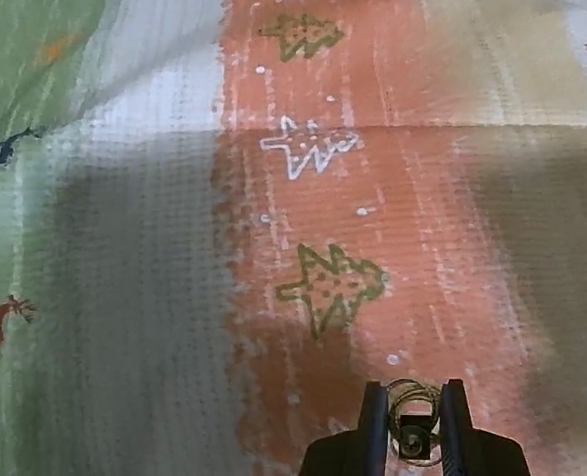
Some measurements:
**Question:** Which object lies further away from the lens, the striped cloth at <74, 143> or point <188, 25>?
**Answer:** point <188, 25>

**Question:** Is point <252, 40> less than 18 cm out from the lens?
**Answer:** nope

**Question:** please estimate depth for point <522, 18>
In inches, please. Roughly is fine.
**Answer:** approximately 11 in

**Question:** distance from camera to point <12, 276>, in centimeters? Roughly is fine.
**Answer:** approximately 19 cm

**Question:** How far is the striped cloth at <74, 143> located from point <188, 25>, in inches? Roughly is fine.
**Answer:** approximately 4 in

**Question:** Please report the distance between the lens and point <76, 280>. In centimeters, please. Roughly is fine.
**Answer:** approximately 19 cm

